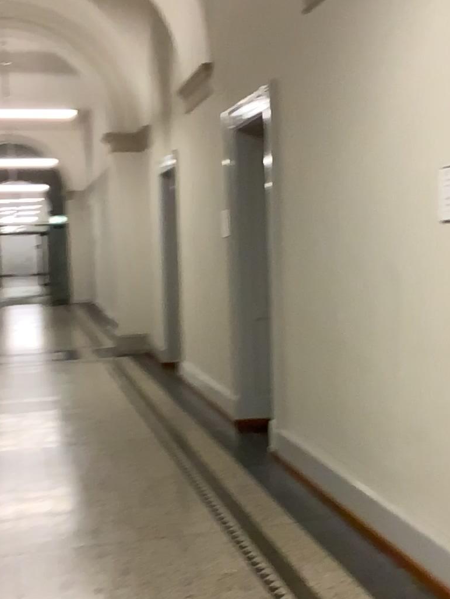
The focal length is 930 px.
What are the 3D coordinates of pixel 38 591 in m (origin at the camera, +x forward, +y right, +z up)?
(4.00, -0.80, -1.25)

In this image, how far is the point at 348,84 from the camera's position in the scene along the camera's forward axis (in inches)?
171

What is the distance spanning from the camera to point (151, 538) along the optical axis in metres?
4.66

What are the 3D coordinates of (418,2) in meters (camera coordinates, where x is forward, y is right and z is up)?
(3.98, 0.83, 1.28)

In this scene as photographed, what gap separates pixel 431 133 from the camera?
365cm

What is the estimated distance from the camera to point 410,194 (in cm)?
394

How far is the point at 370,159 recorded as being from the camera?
418cm

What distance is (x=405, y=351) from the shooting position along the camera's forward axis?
4.04 m

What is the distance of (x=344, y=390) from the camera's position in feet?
14.8

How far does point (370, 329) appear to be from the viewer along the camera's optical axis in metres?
4.26

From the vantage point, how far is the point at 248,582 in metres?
4.03
